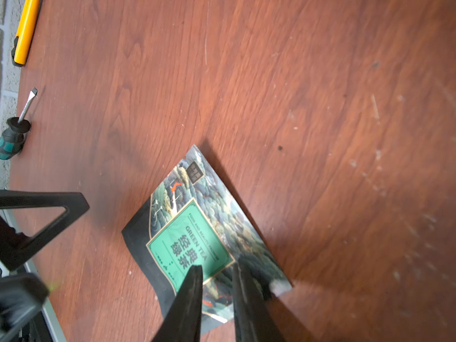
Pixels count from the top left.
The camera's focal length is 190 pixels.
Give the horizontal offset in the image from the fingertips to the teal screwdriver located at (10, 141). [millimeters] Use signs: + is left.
346
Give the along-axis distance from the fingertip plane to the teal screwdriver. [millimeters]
235
